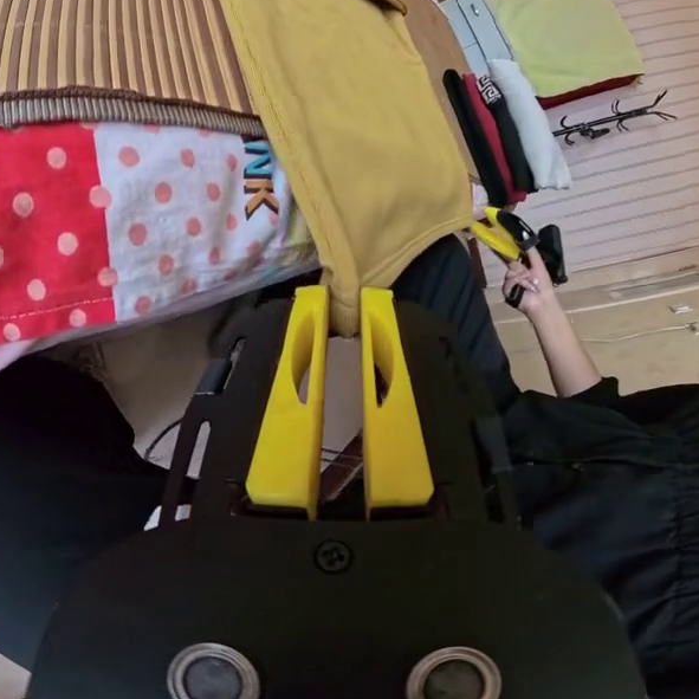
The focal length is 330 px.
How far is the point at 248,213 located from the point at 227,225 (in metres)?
0.016

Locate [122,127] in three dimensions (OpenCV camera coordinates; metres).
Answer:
(-0.096, -0.088, 0.099)

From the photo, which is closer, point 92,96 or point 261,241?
point 92,96

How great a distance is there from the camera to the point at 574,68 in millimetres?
1269

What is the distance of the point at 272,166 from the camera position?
0.582ft

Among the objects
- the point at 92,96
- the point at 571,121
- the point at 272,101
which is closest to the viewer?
the point at 92,96

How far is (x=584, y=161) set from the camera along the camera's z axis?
1705 mm

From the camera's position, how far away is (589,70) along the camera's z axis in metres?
1.225

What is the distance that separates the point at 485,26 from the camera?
1.309 m

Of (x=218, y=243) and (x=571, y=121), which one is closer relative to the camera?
(x=218, y=243)

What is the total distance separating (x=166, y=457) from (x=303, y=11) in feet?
2.720

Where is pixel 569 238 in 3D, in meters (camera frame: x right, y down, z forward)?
(1.590, -0.743, 2.004)

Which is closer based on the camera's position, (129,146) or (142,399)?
(129,146)

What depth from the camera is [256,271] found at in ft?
0.681

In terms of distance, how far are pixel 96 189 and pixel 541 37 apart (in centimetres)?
253.5

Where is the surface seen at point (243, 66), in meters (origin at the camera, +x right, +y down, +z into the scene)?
(-0.064, -0.162, 0.144)

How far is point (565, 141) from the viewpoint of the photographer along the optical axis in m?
1.644

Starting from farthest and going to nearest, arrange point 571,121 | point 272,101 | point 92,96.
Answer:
1. point 571,121
2. point 272,101
3. point 92,96

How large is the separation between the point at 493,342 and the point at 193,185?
0.502m

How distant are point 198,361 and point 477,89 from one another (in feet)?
3.135

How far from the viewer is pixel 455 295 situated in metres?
0.515

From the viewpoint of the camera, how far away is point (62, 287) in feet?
0.331

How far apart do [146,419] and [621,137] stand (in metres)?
2.875
